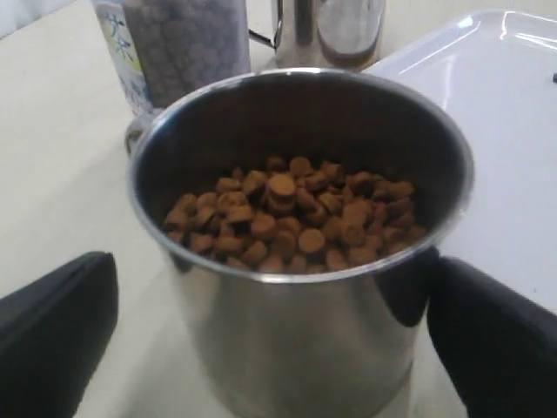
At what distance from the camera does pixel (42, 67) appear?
33.7 centimeters or so.
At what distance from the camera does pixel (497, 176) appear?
21.1 centimeters or so.
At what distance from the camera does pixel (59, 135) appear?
26.9 centimeters or so.
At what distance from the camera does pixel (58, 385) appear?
9.9 centimeters or so.
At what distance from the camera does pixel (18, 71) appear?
33.4 centimeters or so.
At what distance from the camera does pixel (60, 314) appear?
9.8 centimeters or so.
